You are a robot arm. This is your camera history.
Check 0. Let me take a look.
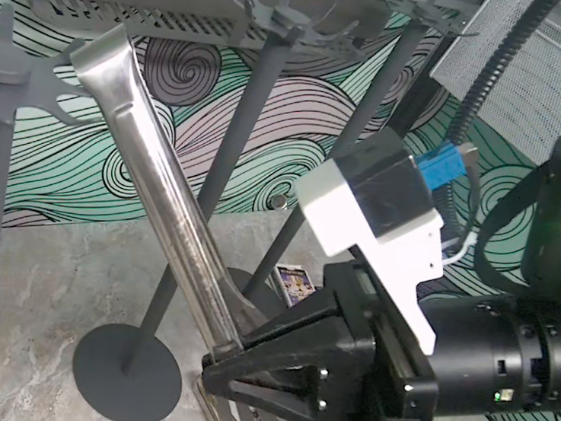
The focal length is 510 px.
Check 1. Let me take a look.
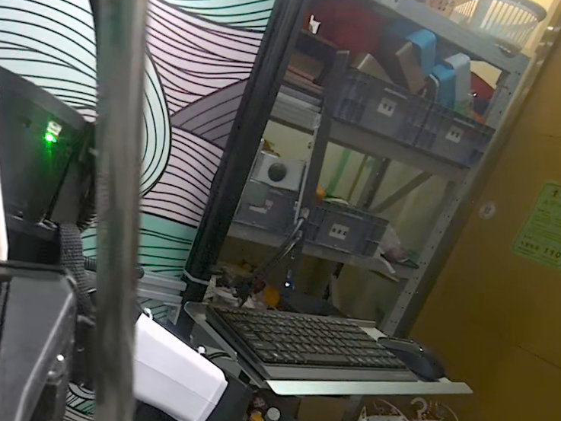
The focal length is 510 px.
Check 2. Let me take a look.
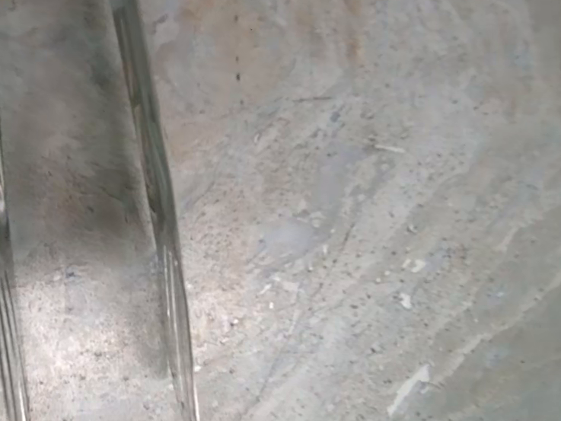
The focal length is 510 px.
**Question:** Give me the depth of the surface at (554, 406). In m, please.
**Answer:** 0.260

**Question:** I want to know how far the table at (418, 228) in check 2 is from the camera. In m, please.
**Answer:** 0.203

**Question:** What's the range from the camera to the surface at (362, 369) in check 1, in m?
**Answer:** 0.746

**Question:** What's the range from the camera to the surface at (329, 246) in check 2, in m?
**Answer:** 0.187

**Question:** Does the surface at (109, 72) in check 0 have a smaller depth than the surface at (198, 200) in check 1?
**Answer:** Yes

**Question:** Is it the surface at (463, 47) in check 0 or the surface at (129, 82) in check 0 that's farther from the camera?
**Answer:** surface at (463, 47) in check 0

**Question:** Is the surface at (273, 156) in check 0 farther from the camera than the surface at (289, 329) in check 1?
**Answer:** Yes

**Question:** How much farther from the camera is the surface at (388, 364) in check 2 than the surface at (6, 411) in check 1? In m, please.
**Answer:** 0.102

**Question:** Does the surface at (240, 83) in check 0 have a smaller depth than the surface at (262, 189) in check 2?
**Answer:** No

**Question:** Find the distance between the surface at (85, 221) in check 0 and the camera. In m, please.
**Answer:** 0.761

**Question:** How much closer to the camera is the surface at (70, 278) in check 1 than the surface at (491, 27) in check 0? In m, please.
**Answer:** 0.687

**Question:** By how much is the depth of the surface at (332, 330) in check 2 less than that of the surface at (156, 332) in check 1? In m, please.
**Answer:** 0.173

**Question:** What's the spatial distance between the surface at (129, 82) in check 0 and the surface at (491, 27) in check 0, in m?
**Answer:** 0.719

